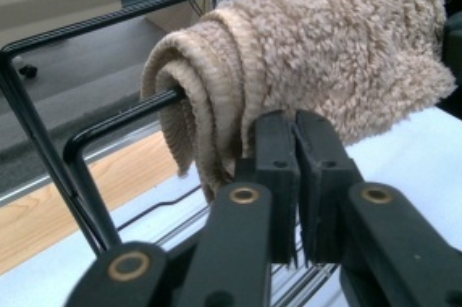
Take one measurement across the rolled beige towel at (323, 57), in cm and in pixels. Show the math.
Physical span ≈ 12.4 cm
Edge pixels: (161, 123), (443, 9)
Span in the image = √((443 - 161)² + (123 - 9)²) = 304 px
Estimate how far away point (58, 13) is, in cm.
121.4
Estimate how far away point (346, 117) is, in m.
0.125
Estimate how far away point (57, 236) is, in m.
0.359
